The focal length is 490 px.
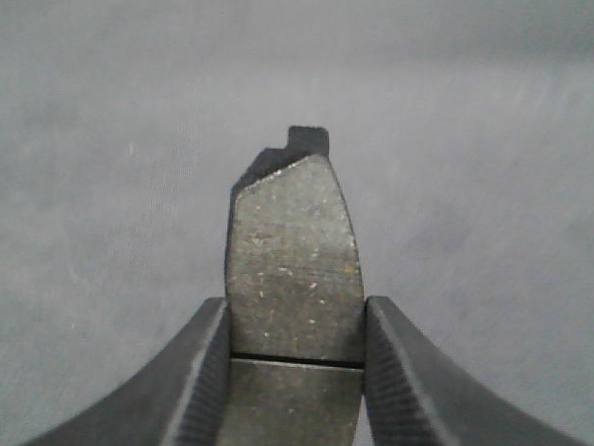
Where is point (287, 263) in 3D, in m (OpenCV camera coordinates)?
(-0.002, 0.010, 0.116)

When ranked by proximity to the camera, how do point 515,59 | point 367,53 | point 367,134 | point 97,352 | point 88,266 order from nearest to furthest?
point 97,352 < point 88,266 < point 367,134 < point 515,59 < point 367,53

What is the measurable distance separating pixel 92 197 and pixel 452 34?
426 millimetres

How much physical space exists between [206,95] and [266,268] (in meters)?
0.464

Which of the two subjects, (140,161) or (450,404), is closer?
(450,404)

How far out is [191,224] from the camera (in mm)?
436

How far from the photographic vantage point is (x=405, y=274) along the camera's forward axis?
380mm

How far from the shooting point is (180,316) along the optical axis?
38.4 centimetres

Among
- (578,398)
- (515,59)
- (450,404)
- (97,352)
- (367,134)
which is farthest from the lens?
(515,59)

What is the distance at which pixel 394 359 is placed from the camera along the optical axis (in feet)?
0.301

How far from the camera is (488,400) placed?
0.076m

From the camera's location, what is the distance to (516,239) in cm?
38.6

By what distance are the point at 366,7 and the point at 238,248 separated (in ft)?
1.889

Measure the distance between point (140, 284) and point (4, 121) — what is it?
0.309m

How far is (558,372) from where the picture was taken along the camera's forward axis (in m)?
0.324

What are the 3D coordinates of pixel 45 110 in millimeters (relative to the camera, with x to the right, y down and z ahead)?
(-289, -130, 565)

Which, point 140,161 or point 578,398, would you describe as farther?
point 140,161

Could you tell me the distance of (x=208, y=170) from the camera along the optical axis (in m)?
0.473

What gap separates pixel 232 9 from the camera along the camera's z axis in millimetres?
648

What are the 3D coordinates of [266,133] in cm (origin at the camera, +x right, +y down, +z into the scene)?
(-3.1, -9.1, 49.4)

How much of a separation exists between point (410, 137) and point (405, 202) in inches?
3.06

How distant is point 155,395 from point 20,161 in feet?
1.715

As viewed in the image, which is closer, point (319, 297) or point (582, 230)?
point (319, 297)
